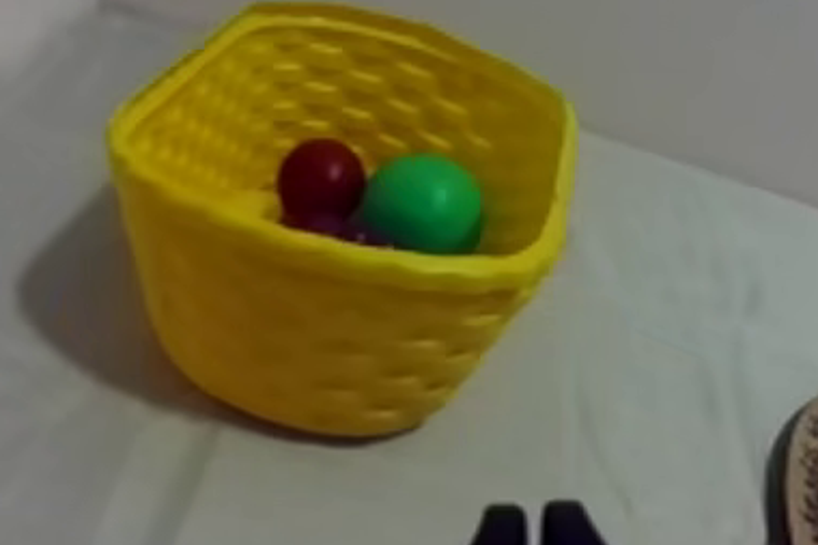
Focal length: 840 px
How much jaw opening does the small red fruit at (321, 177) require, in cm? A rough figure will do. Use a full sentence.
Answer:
The physical width of the small red fruit at (321, 177) comes out to 5 cm.
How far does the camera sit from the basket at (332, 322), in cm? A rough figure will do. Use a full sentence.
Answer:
The basket at (332, 322) has a depth from the camera of 29 cm.
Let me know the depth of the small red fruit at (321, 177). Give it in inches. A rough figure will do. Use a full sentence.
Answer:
The camera sees the small red fruit at (321, 177) at a depth of 17 in.
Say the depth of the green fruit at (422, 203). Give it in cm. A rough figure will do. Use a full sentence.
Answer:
The green fruit at (422, 203) sits 41 cm from the camera.
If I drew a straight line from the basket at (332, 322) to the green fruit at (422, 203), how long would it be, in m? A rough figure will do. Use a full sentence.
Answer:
Taking depth into account, the basket at (332, 322) and the green fruit at (422, 203) are 0.14 m apart.
